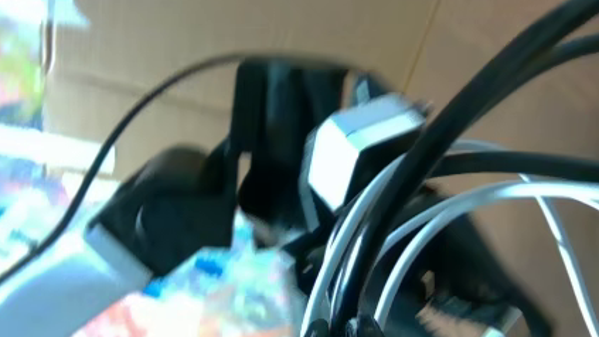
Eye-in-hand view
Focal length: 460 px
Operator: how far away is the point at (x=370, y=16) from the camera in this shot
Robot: 76.3 centimeters
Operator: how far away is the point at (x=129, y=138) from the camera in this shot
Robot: 86.2 centimeters
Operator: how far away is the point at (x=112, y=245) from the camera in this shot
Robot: 28.0 centimeters
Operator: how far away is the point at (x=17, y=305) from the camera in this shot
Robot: 29.1 centimeters
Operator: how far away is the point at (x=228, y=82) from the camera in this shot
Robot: 80.9 centimeters
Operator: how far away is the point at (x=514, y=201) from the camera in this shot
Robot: 41.8 centimeters
